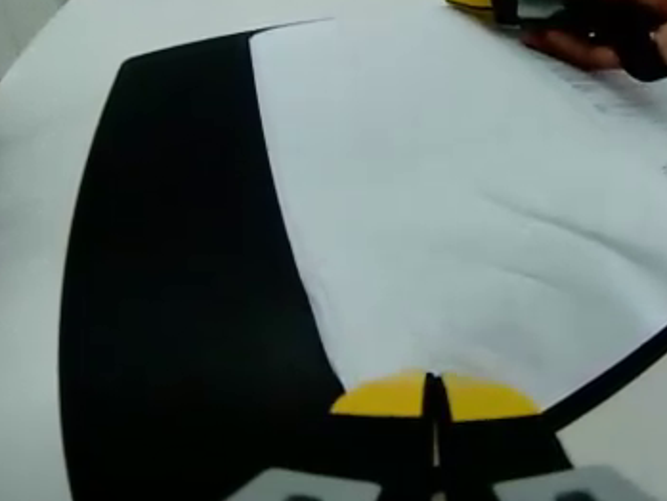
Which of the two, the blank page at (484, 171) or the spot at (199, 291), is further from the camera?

The blank page at (484, 171).

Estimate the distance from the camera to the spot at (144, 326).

14.3 centimetres.

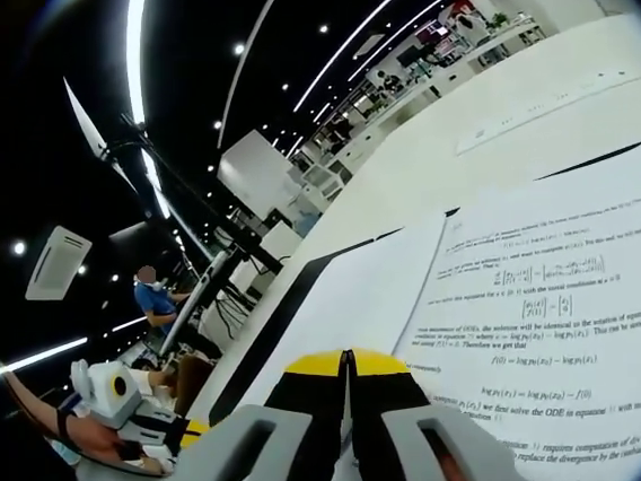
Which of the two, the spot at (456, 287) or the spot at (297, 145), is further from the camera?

The spot at (297, 145).

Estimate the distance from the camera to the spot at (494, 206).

12.6 centimetres.

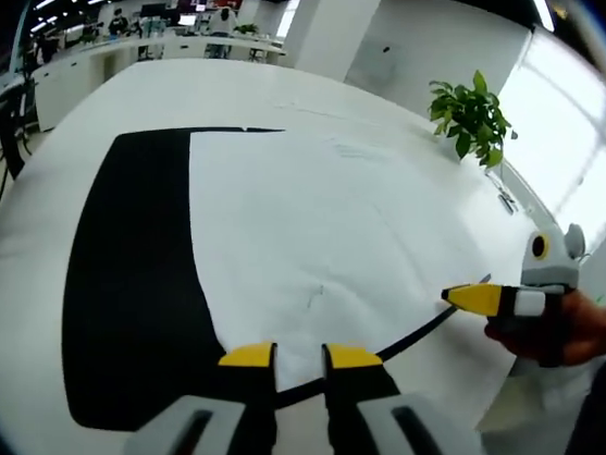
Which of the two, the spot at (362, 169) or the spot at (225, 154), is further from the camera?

The spot at (362, 169).

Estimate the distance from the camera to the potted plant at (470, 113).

59.5 centimetres.

